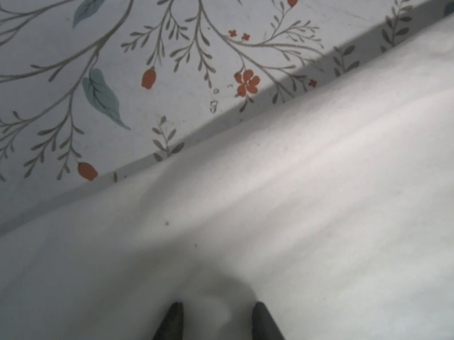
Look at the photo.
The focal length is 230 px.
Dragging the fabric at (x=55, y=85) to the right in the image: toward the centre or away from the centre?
toward the centre
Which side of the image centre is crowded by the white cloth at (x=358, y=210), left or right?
right
